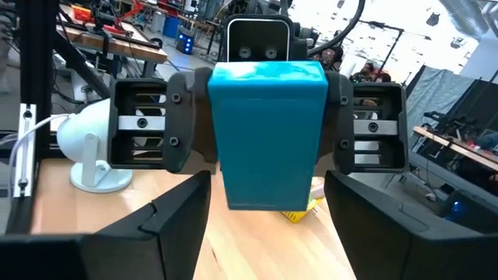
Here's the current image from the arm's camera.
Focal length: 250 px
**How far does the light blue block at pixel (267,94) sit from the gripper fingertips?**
Estimated at 0.042m.

